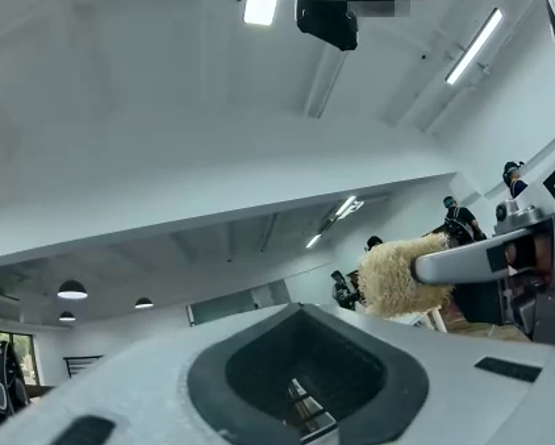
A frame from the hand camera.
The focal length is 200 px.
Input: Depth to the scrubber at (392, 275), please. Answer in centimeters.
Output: 15.4 centimeters
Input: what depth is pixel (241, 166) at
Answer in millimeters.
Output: 1938 millimeters
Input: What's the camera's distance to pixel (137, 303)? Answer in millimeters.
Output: 4846 millimeters
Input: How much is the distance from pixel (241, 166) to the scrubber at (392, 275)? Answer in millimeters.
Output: 1940 millimeters
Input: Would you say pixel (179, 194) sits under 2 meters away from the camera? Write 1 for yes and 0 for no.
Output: 1
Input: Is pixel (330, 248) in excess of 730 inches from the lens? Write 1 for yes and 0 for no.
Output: 0
